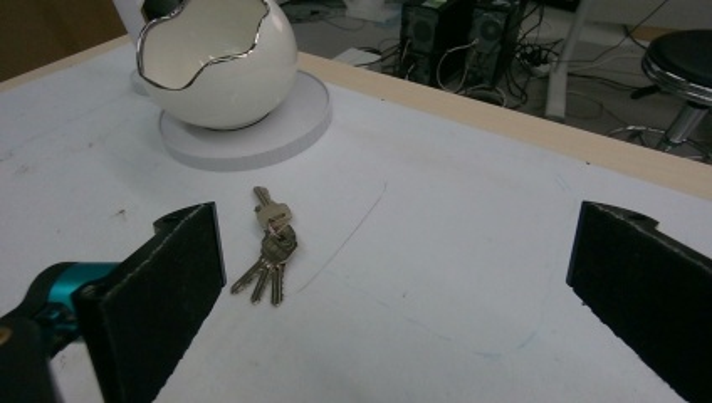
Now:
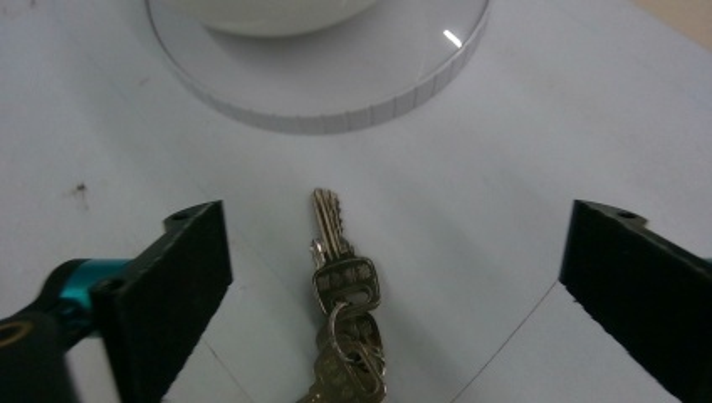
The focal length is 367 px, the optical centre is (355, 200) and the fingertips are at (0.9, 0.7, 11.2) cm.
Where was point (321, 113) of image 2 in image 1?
[254, 153]
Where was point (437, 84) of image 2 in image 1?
[310, 140]
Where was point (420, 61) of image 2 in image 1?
[300, 128]
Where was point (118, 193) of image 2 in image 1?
[144, 210]
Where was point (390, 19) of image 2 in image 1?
[284, 116]
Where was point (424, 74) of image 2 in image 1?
[302, 132]
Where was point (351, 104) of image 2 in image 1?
[268, 149]
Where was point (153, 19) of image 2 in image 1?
[163, 131]
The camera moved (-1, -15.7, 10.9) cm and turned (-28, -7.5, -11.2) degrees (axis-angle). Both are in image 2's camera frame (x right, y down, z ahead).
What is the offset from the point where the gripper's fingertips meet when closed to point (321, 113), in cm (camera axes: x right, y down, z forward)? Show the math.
Match in image 1: (254, 153)
Lens distortion: small
Without the rotation = (254, 153) rotated by (28, 7.5, 11.2) degrees = (321, -74)
Parallax in y = -74 - 113 = -187 px
Pixels from centre = -74 - 200 = -274 px
Depth = (focal length * move down - pixels from centre * move ahead) / parallax = (367 * (-15.7) - (-274) * 10.9) / (-187) = (-5761.9 - (-2986.6)) / (-187) = -2775.3 / (-187) = 14.8 cm
Right of the camera = (x - centre x) * depth / focal length = (321 - 355) * 14.8 / 367 = -1.4 cm
Down from the camera = (y - centre y) * depth / focal length = (113 - 200) * 14.8 / 367 = -3.5 cm
Offset = (right, down, depth) - fingertips = (-1.4, -3.5, 14.8) - (0.9, 0.7, 11.2) = (-2.3, -4.2, 3.6) cm
Between the fingers? no
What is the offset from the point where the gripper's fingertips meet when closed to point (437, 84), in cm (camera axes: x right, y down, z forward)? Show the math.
Match in image 1: (310, 140)
Lens distortion: small
Without the rotation = (310, 140) rotated by (28, 7.5, 11.2) degrees = (390, -82)
Parallax in y = -82 - 84 = -166 px
Pixels from centre = -82 - 200 = -282 px
Depth = (focal length * move down - pixels from centre * move ahead) / parallax = (367 * (-15.7) - (-282) * 10.9) / (-166) = (-5761.9 - (-3073.8)) / (-166) = -2688.1 / (-166) = 16.2 cm
Right of the camera = (x - centre x) * depth / focal length = (437 - 355) * 16.2 / 367 = 3.6 cm
Down from the camera = (y - centre y) * depth / focal length = (84 - 200) * 16.2 / 367 = -5.1 cm
Offset = (right, down, depth) - fingertips = (3.6, -5.1, 16.2) - (0.9, 0.7, 11.2) = (2.7, -5.8, 5.0) cm
Between the fingers? no
